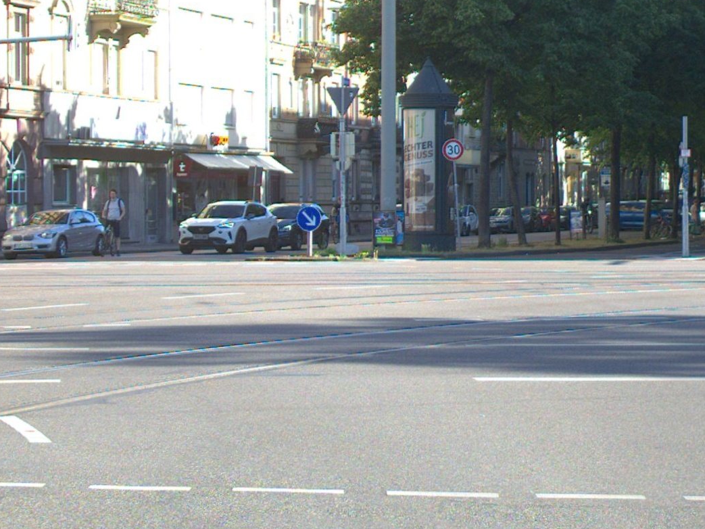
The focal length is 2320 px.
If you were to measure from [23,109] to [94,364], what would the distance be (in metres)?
56.3

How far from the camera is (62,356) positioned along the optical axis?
18.8 m

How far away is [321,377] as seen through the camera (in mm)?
17073

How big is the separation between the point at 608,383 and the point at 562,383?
33 cm

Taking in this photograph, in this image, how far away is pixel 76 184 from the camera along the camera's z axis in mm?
77607

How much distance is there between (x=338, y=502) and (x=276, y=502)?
0.95ft

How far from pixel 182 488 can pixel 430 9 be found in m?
58.3

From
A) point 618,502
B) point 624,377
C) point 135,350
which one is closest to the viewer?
point 618,502

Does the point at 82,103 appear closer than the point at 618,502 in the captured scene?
No

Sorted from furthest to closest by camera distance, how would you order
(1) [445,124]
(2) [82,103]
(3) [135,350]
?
(2) [82,103]
(1) [445,124]
(3) [135,350]

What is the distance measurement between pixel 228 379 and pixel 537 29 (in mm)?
55624

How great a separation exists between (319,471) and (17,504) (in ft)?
5.88

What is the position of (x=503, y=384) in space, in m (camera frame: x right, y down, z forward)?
(1.09, 0.86, 16.67)

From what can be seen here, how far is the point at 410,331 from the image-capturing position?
73.3ft

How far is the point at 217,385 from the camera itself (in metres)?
16.4

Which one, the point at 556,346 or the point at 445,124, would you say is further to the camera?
the point at 445,124

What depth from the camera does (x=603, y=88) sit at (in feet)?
255

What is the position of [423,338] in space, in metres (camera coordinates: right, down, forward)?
(0.64, 0.67, 21.12)

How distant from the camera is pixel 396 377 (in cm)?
1714

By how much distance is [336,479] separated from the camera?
11412 mm

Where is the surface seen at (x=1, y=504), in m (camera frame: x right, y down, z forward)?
(-1.56, 1.06, 10.35)

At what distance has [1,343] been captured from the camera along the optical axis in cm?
2012

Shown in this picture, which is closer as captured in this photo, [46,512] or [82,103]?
[46,512]
